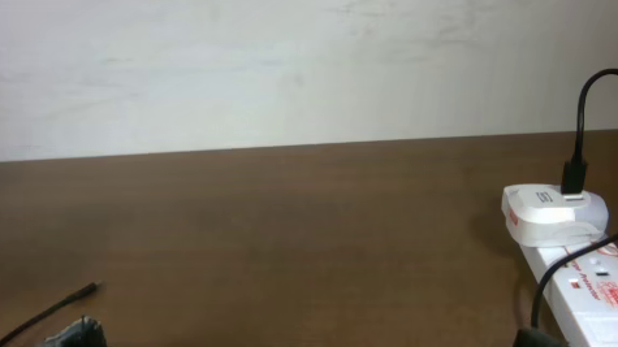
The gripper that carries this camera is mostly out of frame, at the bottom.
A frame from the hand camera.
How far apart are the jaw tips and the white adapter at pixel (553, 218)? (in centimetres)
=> approx 30 centimeters
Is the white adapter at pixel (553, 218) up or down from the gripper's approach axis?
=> down
